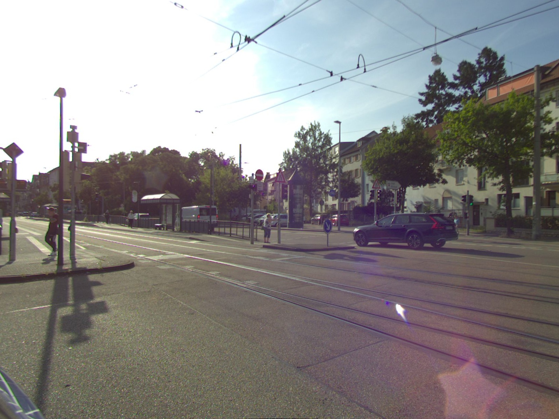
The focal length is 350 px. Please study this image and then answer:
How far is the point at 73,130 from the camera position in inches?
486

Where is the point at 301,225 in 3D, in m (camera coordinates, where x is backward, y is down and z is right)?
(-32.28, 1.46, 2.02)

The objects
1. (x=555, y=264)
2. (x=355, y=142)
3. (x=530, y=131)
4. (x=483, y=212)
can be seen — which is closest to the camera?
(x=555, y=264)

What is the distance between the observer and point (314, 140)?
59055 mm

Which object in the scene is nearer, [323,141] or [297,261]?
[297,261]

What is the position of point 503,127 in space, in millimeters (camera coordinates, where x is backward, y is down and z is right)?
(-23437, -5365, 15136)

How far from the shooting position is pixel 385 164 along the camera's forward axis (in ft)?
109

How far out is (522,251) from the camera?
13204 mm

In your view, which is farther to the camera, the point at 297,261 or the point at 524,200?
the point at 524,200

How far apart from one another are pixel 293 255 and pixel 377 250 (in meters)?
3.64

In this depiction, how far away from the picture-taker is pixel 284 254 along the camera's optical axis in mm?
13053

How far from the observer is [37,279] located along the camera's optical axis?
780 centimetres

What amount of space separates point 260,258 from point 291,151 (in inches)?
1960

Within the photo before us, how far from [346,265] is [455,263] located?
3.38 m

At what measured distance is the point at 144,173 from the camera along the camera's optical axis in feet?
186

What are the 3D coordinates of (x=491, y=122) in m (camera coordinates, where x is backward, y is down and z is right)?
(-23.14, -5.61, 14.08)

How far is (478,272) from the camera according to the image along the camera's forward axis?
28.8ft

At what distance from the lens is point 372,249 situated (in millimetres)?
14637

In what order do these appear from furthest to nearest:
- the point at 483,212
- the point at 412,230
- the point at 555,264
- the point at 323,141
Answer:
the point at 323,141
the point at 483,212
the point at 412,230
the point at 555,264

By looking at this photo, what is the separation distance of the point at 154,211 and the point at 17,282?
54733mm

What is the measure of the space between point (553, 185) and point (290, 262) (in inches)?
1221

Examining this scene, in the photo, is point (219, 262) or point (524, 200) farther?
point (524, 200)

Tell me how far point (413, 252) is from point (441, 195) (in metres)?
34.6
